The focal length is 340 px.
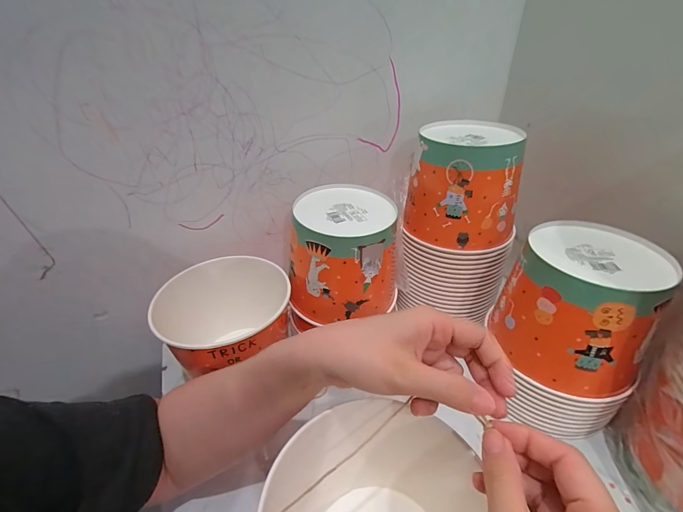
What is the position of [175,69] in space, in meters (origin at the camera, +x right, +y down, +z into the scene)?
(-0.187, -0.210, 0.382)

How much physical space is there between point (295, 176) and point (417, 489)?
40.5cm

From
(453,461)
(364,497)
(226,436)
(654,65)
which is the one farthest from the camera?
(654,65)

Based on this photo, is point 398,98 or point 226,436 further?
point 398,98

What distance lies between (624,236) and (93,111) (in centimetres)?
60.3

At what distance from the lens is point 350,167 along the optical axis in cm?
51.6

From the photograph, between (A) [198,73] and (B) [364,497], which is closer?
(B) [364,497]

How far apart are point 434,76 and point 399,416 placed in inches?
18.59

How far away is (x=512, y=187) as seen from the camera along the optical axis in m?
0.419

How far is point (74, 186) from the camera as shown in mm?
402

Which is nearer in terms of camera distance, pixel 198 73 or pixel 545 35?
pixel 198 73

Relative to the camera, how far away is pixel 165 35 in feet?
1.201

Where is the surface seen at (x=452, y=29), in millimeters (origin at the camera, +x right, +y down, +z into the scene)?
(151, -309, 462)

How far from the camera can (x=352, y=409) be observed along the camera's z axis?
29.4cm

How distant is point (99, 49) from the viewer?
354 mm

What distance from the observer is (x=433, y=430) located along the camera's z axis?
279mm

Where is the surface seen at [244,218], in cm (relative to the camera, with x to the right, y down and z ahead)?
(-14.3, -5.6, 50.2)

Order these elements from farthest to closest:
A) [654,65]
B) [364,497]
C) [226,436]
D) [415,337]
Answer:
1. [654,65]
2. [364,497]
3. [226,436]
4. [415,337]

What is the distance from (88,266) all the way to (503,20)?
2.167 feet

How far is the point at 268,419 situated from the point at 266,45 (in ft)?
1.334

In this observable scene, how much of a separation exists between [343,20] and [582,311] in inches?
16.24

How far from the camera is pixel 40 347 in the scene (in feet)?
1.537

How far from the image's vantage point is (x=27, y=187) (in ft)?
1.265
